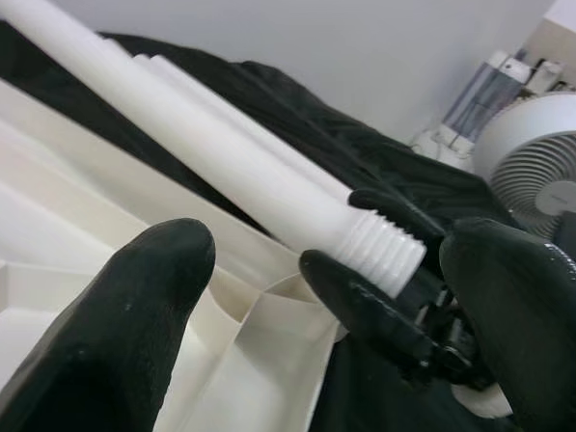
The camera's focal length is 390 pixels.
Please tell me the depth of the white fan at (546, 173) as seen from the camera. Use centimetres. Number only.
59.0

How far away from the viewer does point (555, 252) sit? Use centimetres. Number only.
7.2

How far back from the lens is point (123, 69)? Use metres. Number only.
0.234

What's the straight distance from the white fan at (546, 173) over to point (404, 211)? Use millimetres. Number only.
514

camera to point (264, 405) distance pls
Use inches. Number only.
7.9

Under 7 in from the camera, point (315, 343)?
no

